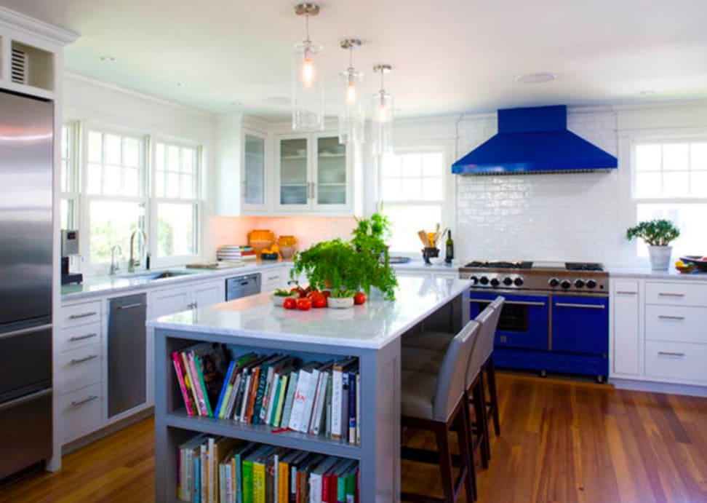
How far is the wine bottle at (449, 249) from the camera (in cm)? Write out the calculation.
Endpoints: (450, 230), (448, 264)
Actual size ≈ 35.3 cm
Apparent size = √((450 - 448)² + (264 - 230)²) = 34 px
Focal length ≈ 550 px
Distance = focal length × actual size / apparent size = 550 × 35.3 / 34 = 571.0 cm
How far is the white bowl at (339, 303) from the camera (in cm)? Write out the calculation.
Endpoints: (327, 302), (354, 302)
Actual size ≈ 13.6 cm
Apparent size = 354 - 327 = 27 px
Distance = focal length × actual size / apparent size = 550 × 13.6 / 27 = 277.0 cm
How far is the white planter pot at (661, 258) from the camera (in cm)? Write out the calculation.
Endpoints: (660, 245), (660, 271)
Actual size ≈ 23.0 cm
Apparent size = 271 - 245 = 26 px
Distance = focal length × actual size / apparent size = 550 × 23.0 / 26 = 486.5 cm
